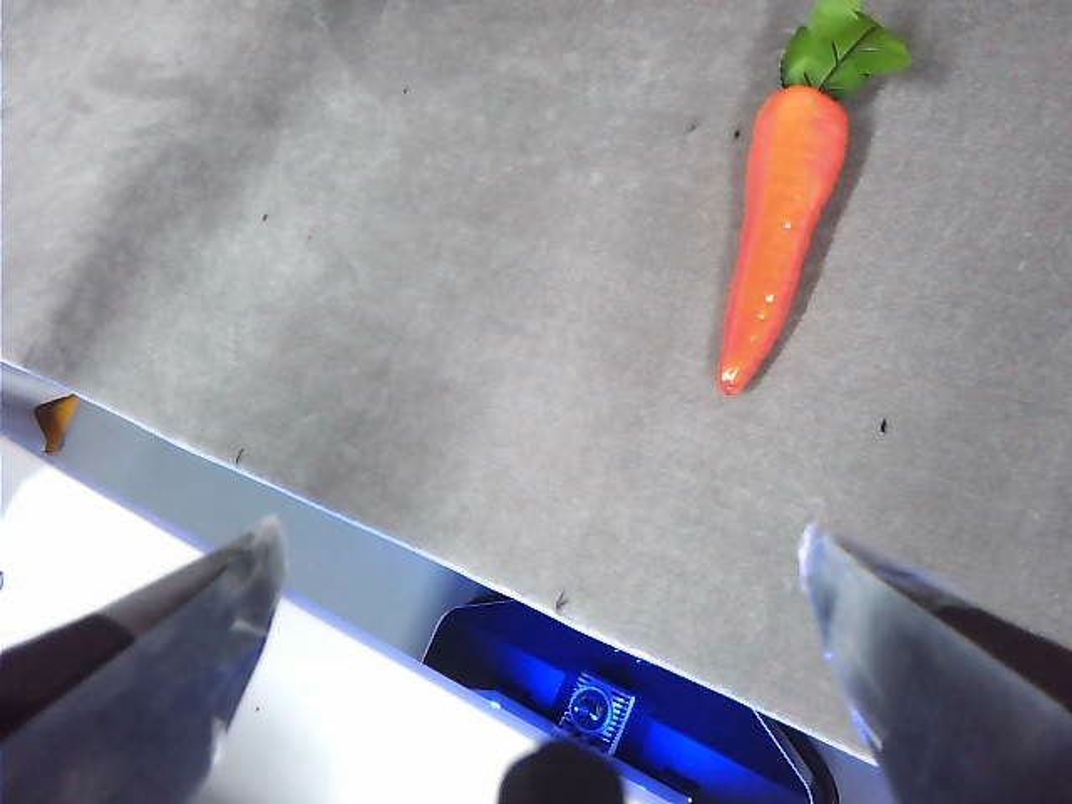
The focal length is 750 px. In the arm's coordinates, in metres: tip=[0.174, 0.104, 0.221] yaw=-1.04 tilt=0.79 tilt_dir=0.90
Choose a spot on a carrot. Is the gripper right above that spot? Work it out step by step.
Carrot: pixel (801, 124)
Spot straight below the gripper: (715, 625)
Error right in the image ≈ 0.056 m
Error up in the image ≈ 0.207 m
Image right, in the arm's axes = (cos(yaw), sin(yaw)) = (cos(-1.04), sin(-1.04)) = (0.506, -0.862)
Image up, in the arm's axes = (-sin(yaw), cos(yaw)) = (0.862, 0.506)
Move = error right × image right + error up × image up = 0.056 × (0.506, -0.862) + 0.207 × (0.862, 0.506) = (0.207, 0.056) m
Goal = tip + move = (0.174, 0.104) + (0.207, 0.056) = (0.381, 0.160) m
Distance to move = √(0.207² + 0.056²) = 0.214 m
Lined up (within 0.02 m)? 0.214 ≥ 0.02, so no
